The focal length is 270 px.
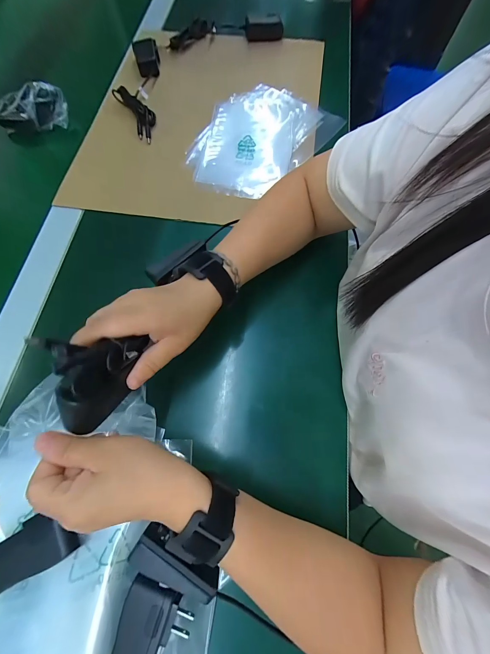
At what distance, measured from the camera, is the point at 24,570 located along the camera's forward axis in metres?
0.23

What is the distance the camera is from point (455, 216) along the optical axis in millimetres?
171

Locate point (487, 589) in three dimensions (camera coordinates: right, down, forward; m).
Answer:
(0.129, 0.141, 0.143)

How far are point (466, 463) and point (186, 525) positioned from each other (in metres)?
0.18

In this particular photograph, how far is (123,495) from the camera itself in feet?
0.59

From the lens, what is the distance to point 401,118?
0.20 m

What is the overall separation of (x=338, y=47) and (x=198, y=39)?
299 millimetres

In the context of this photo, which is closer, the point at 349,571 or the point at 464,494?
the point at 464,494

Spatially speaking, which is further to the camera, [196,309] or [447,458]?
[196,309]

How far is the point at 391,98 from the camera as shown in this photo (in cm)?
108.5

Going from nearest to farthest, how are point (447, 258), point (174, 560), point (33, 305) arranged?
point (447, 258) < point (174, 560) < point (33, 305)

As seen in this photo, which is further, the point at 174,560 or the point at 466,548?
the point at 174,560

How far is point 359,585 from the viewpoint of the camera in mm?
208

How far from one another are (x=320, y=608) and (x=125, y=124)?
672mm

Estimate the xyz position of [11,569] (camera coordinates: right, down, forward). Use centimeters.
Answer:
(-20.1, 20.9, 22.6)

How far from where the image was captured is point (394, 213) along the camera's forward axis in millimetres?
203

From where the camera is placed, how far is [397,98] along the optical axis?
110.2 cm

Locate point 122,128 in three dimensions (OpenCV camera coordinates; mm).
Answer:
(-209, -335, 466)

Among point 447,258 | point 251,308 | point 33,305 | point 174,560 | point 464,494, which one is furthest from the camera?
point 33,305

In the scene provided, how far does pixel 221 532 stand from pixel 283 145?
21.11 inches

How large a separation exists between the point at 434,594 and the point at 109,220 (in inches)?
21.24

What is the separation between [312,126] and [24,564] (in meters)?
0.68

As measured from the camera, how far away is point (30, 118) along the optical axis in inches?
18.99
